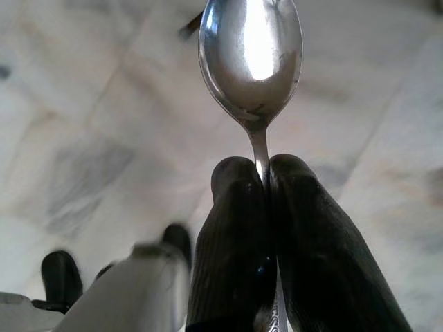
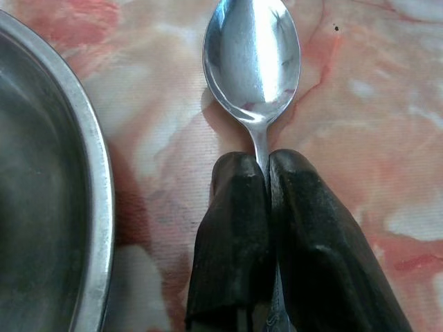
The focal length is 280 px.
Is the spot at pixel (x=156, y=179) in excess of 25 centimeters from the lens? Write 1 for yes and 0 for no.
0

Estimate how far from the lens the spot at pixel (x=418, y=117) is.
~12.7 centimeters

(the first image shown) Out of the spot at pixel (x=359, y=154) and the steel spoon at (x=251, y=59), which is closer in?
the steel spoon at (x=251, y=59)

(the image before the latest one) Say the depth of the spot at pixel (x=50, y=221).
~64.8 centimeters

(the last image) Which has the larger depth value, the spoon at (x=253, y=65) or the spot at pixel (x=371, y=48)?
the spot at pixel (x=371, y=48)

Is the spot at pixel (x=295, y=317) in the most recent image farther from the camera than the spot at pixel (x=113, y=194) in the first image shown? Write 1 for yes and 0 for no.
0

